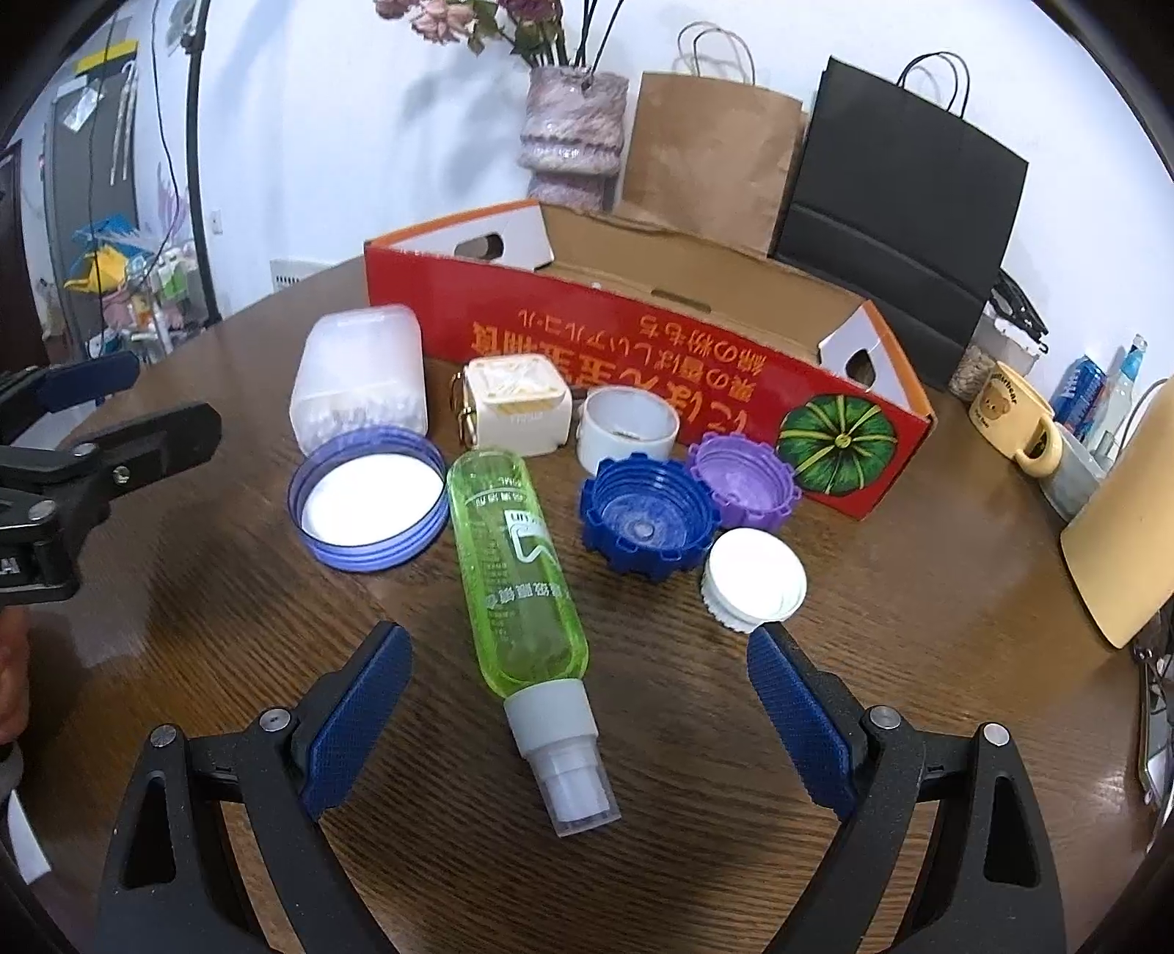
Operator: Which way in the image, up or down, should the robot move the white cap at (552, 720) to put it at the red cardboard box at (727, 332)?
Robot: Up
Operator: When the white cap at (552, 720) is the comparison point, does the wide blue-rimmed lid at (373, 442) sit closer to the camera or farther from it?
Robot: Farther
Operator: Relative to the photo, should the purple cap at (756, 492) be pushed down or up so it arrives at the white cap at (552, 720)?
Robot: Down
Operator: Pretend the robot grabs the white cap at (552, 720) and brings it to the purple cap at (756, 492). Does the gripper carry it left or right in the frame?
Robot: Right
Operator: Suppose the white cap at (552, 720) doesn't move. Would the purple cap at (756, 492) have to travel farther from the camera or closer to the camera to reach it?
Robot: Closer
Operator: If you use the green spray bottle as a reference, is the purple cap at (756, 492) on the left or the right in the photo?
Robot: Right
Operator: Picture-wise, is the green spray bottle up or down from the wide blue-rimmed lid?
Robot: Down
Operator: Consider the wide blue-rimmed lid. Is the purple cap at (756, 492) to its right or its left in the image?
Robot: Right
